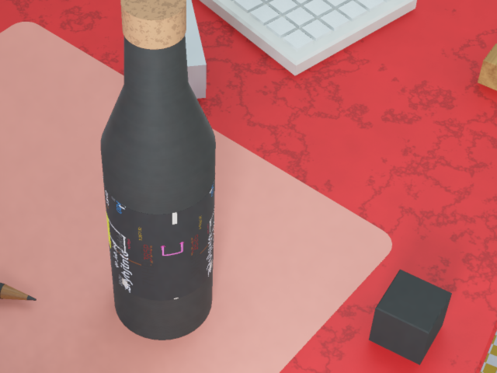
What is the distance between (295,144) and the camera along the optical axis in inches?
30.04

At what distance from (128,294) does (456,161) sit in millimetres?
265

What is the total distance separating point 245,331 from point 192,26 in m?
0.252

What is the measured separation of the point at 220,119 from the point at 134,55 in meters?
0.273

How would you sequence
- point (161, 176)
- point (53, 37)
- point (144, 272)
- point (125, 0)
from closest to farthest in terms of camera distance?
point (125, 0) → point (161, 176) → point (144, 272) → point (53, 37)

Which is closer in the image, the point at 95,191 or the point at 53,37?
the point at 95,191

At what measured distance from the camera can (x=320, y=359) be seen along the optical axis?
2.111 feet

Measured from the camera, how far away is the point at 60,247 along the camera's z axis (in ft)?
2.271

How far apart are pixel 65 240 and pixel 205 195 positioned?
159 millimetres

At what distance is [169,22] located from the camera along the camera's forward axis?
49.1 centimetres

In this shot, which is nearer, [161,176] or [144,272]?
[161,176]

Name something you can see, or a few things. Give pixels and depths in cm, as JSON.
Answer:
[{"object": "block", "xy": [409, 316], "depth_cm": 62.5}]

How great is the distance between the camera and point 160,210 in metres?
0.560

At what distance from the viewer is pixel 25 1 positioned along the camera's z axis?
858 mm

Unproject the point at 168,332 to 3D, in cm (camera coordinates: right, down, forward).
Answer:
(-4.8, 8.6, 64.2)

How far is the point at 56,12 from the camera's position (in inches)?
33.49

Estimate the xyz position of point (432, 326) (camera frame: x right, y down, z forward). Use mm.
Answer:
(106, 80, 622)

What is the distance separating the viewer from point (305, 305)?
66.9cm
